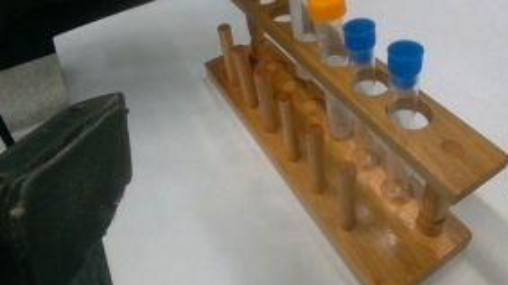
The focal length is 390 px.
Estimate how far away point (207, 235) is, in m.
0.250
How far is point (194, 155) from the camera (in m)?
0.299
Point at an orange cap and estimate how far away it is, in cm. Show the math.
Location: (325, 0)
Endpoints: (307, 4), (345, 4)
Size in pixels = 345 − 307 = 38 px
Physical size ≈ 2.0 cm
Distance = focal length × physical size ÷ size in pixels = 390 × 2.0 ÷ 38 = 20.5 cm
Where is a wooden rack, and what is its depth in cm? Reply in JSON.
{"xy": [395, 239], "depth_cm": 22.1}
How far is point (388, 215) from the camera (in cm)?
23.2
